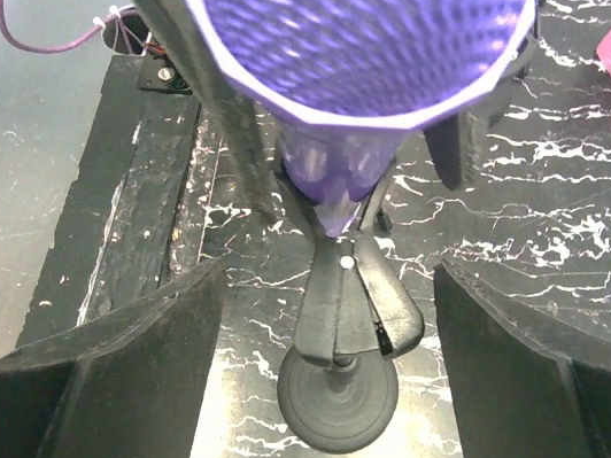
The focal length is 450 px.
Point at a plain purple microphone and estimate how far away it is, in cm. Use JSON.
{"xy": [363, 35], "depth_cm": 5.3}
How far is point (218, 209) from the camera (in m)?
0.49
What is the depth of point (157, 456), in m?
0.09
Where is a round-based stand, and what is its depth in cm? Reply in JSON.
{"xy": [338, 408], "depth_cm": 40.7}
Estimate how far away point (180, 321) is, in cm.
10.7
